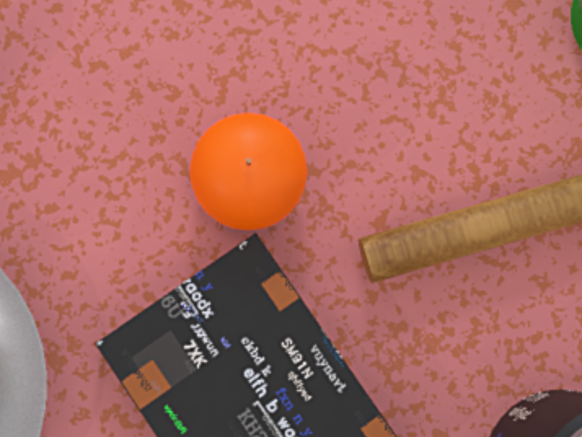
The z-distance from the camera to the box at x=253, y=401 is 575 mm.
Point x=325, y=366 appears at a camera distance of 578 mm.
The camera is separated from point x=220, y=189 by 558 mm.
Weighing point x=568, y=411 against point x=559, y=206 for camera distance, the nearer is point x=568, y=411.
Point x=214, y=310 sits 579 mm from the camera.
